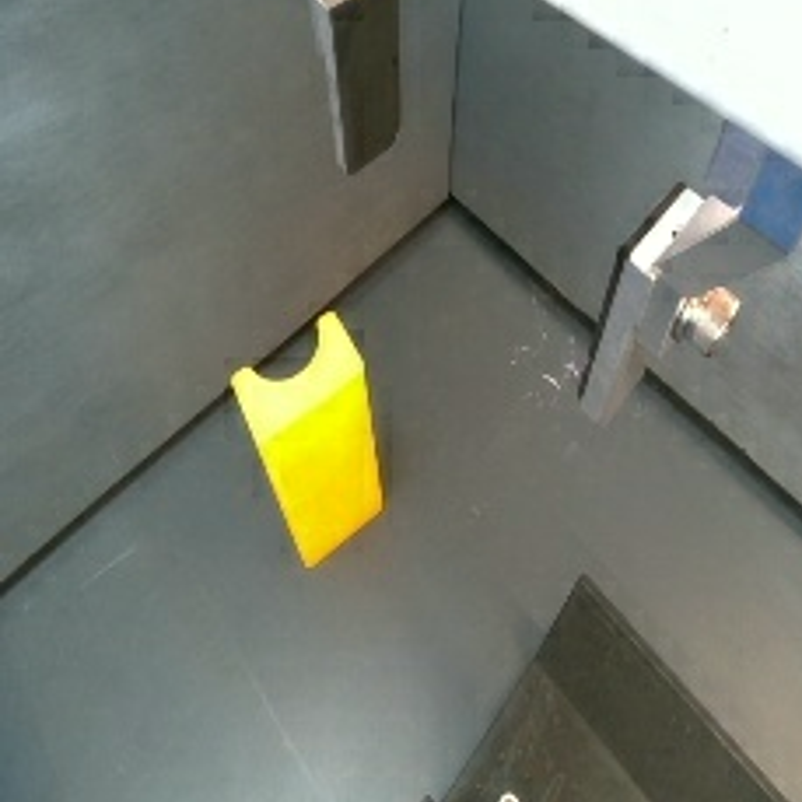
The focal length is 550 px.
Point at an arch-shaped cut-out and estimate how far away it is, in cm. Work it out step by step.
Position in the image: (313, 429)
Opposite edges: (263, 463), (370, 420)
Size in the image = sqrt((370 - 263)^2 + (463 - 420)^2) = 115 px
Real size ≈ 4.9 cm
Depth = focal length * real size / size in the image = 550 * 4.9 / 115 = 23.4 cm
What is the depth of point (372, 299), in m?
0.376
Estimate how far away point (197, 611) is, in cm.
28.0
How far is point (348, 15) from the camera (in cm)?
11.7
